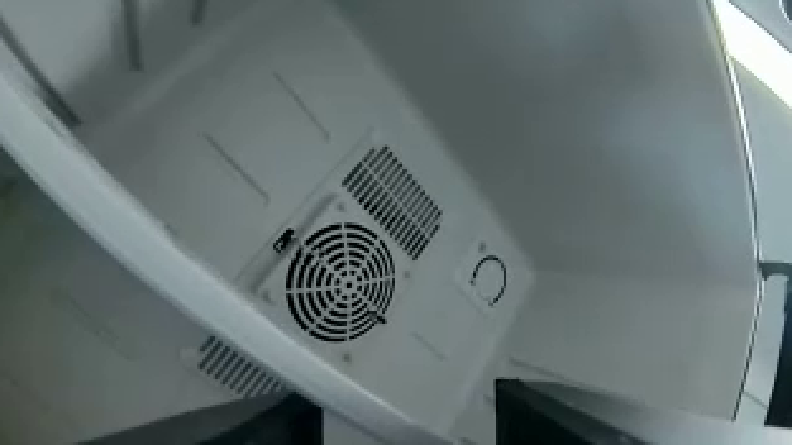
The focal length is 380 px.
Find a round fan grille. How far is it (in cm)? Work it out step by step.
Pixel: (340, 279)
Edge pixels: (340, 223), (340, 342)
Size in pixels = 342 - 223 = 119 px
Actual size ≈ 8.0 cm
Distance from the camera = focal length * actual size / size in pixels = 380 * 8.0 / 119 = 25.5 cm
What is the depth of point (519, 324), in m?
0.34
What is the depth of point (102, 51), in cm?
11.9
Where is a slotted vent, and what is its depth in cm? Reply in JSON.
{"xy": [398, 203], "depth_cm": 28.3}
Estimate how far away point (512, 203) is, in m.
0.32
